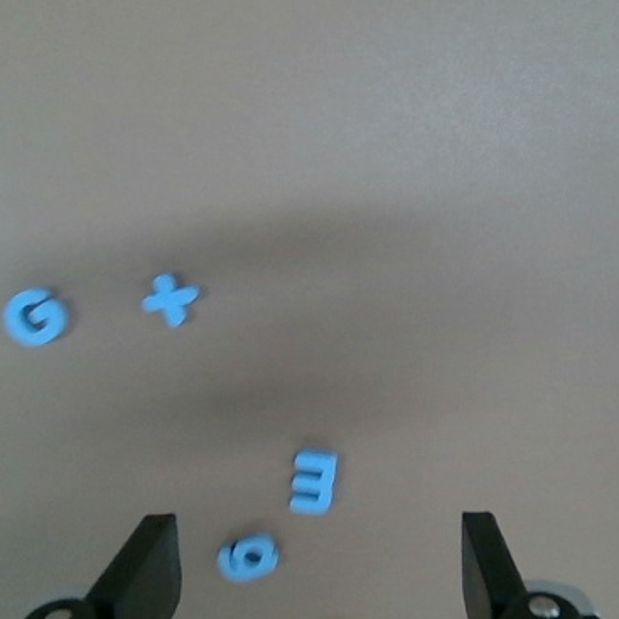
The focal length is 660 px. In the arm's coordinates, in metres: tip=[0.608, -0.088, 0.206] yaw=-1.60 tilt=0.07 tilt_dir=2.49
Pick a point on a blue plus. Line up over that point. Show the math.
Blue plus: at (167, 299)
Where the gripper would land: (353, 341)
Offset right in the image ≈ -0.104 m
Offset up in the image ≈ 0.026 m
Image right, in the arm's axes = (cos(yaw), sin(yaw)) = (cos(-1.60), sin(-1.60)) = (-0.029, -1.000)
Image up, in the arm's axes = (-sin(yaw), cos(yaw)) = (1.000, -0.029)
Move = offset right * image right + offset up * image up = -0.104 * (-0.029, -1.000) + 0.026 * (1.000, -0.029) = (0.029, 0.103) m
New position = tip + move = (0.608, -0.088) + (0.029, 0.103) = (0.637, 0.015) m
Distance to move = sqrt(0.029^2 + 0.103^2) = 0.107 m
Lined up before the move (within 0.02 m)? 0.107 >= 0.02, so no
